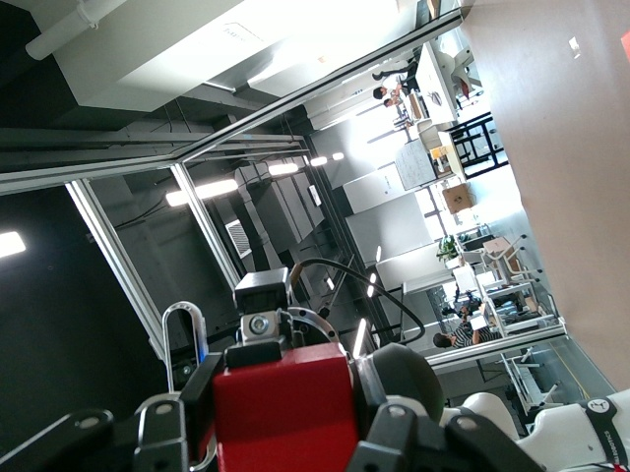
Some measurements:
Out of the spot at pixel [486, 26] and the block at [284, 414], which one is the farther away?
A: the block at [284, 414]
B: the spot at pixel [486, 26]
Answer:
B
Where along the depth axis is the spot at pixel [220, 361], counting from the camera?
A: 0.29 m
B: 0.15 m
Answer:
B
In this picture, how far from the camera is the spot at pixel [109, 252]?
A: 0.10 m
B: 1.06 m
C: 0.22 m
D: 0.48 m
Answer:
B
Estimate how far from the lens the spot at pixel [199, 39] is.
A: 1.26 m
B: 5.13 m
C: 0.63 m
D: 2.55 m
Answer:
D
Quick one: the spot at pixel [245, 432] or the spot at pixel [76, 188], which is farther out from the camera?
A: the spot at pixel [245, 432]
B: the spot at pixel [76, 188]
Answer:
B
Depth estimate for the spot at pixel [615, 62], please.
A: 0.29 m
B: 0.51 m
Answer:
B
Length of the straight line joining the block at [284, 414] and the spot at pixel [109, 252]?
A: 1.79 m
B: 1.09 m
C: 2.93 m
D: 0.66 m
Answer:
B
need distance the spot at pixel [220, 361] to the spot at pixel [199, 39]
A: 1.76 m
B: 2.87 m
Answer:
B
